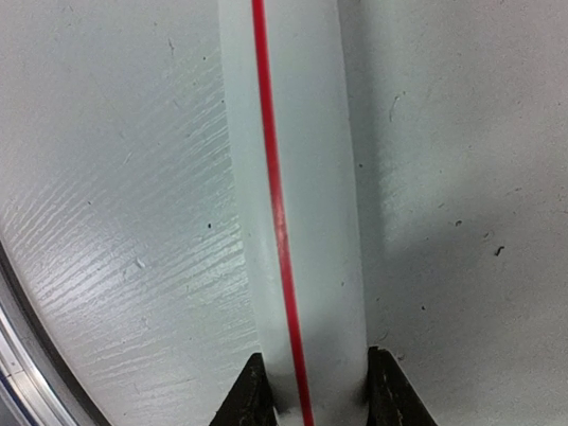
### What three-part shift, in the hand's frame, reaches the pipe near (289, 142)? I need it in cm. Answer in JSON. Use signs: + is right and up and forward.
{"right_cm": -0.8, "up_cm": 6.2, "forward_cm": 1.1}

